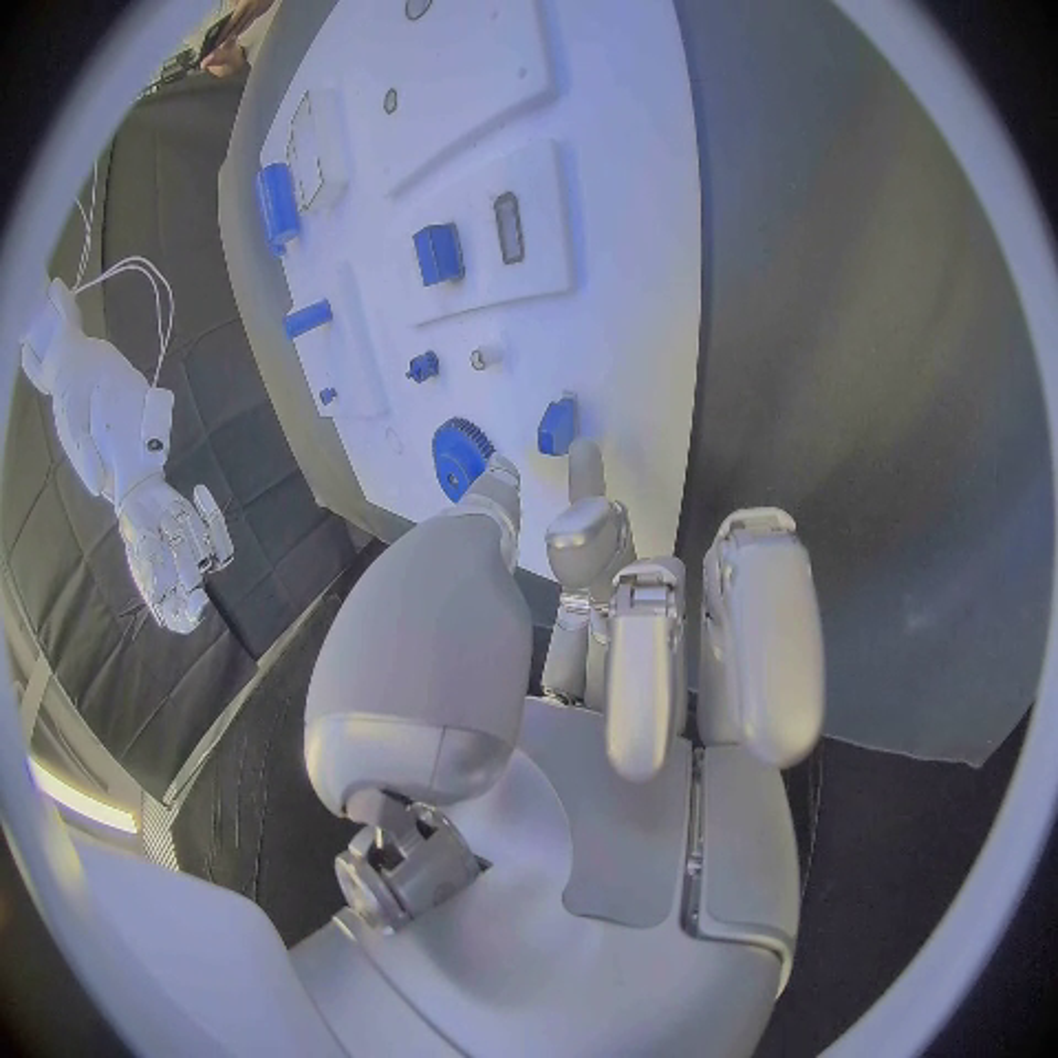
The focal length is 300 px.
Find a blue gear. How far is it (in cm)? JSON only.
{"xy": [461, 450], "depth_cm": 18.7}
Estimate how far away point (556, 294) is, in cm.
11.6
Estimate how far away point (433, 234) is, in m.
0.10
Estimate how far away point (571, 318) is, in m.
0.12
